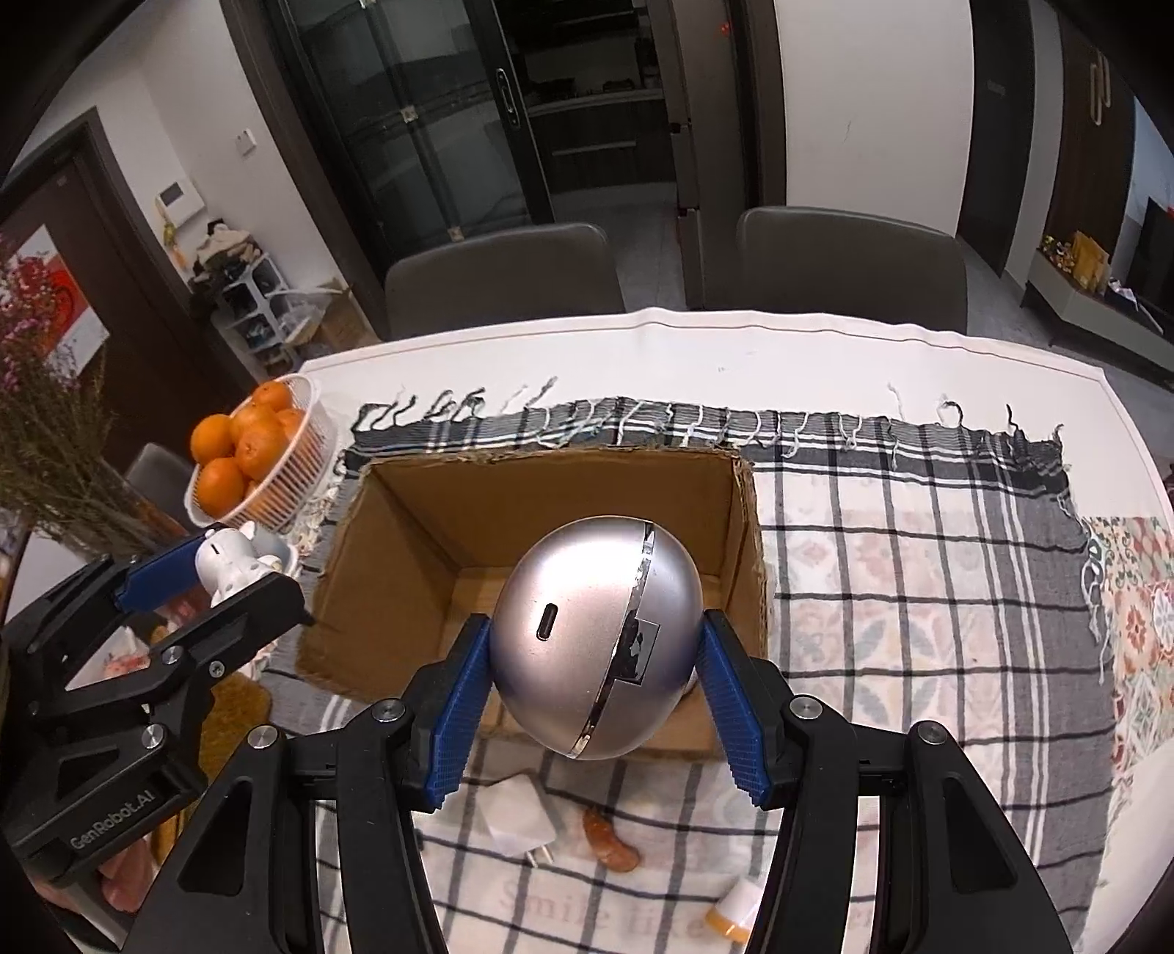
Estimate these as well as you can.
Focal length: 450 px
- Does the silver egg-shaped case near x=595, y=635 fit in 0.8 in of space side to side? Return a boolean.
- False
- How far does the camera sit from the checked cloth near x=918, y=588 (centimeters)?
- 29.7 cm.
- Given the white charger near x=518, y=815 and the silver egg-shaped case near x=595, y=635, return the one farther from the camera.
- The white charger.
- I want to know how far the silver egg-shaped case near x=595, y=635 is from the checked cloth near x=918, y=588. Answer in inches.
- 13.2 in.
